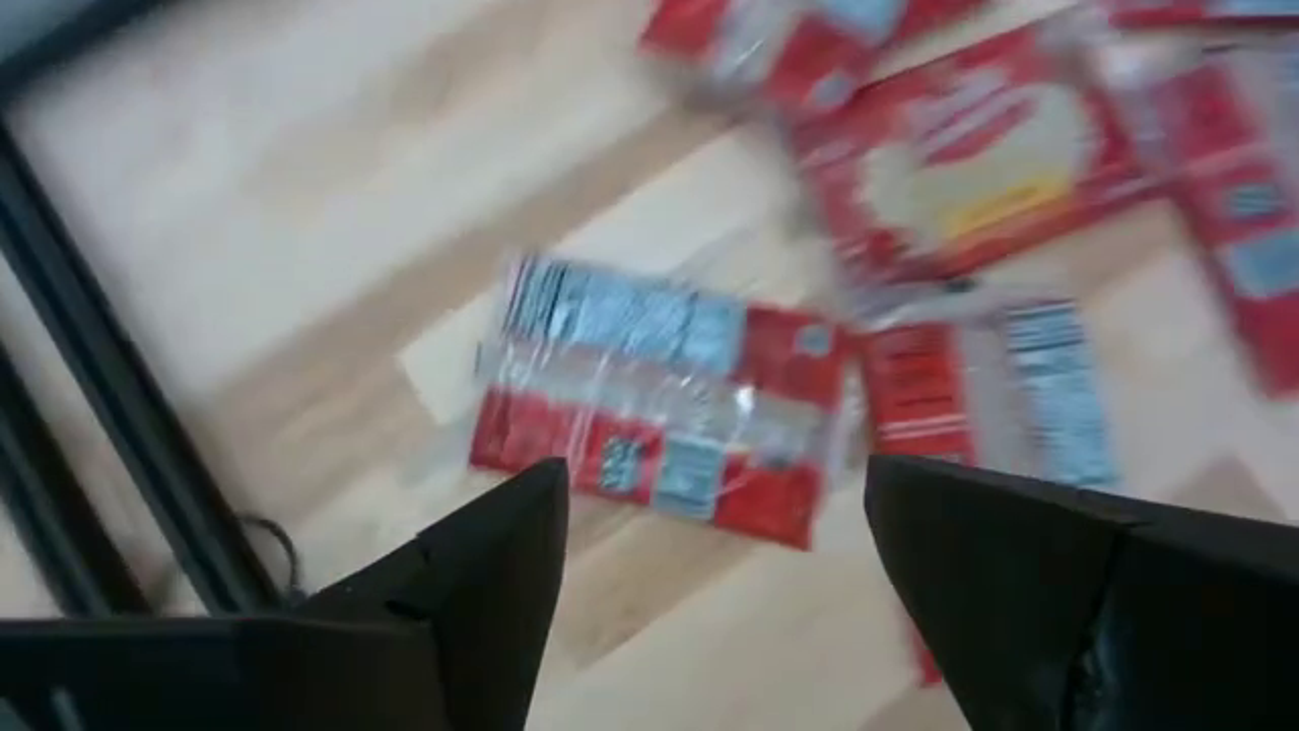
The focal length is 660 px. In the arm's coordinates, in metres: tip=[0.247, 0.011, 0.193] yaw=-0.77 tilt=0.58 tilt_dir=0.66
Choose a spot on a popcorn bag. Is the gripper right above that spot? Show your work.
Popcorn bag: at (660, 396)
Going straight down, the gripper lands at: (641, 508)
Error right in the picture ≈ 0.008 m
Error up in the picture ≈ 0.051 m
Picture right, in the arm's axes = (cos(yaw), sin(yaw)) = (cos(-0.77), sin(-0.77)) = (0.718, -0.696)
Picture up, in the arm's axes = (-sin(yaw), cos(yaw)) = (0.696, 0.718)
Move = error right × picture right + error up × picture up = 0.008 × (0.718, -0.696) + 0.051 × (0.696, 0.718) = (0.041, 0.031) m
New position = tip + move = (0.247, 0.011) + (0.041, 0.031) = (0.288, 0.042) m
Length of the move = √(0.041² + 0.031²) = 0.051 m
Lined up (within 0.02 m)? 0.051 ≥ 0.02, so no
